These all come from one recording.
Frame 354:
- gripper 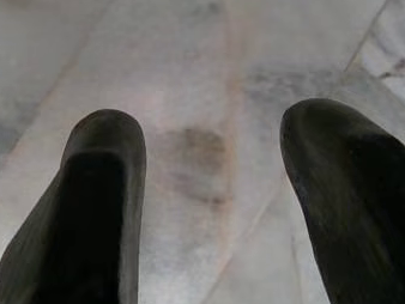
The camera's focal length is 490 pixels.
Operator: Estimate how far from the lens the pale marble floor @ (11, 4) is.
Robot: approximately 58.9 cm
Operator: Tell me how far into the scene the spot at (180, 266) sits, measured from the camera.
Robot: approximately 63.7 cm
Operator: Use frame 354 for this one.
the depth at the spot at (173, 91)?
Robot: approximately 62.4 cm
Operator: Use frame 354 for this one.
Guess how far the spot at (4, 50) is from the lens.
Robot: approximately 59.1 cm
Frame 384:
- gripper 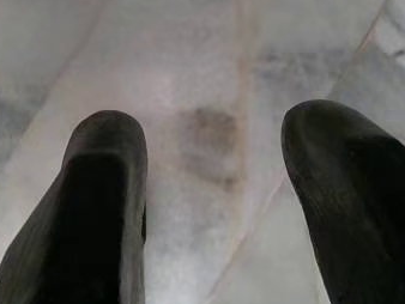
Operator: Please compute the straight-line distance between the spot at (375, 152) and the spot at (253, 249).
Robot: approximately 58.0 cm
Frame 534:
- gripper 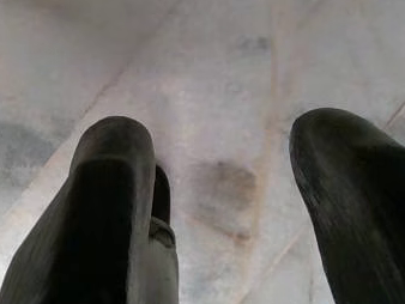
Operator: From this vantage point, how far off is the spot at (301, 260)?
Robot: approximately 65.6 cm
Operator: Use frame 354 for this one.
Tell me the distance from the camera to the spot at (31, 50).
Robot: approximately 59.6 cm
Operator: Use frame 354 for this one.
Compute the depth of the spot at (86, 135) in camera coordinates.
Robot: approximately 8.3 cm
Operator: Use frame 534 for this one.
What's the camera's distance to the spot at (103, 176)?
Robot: approximately 6.8 cm
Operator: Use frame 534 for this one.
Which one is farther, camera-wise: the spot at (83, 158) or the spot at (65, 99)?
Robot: the spot at (65, 99)
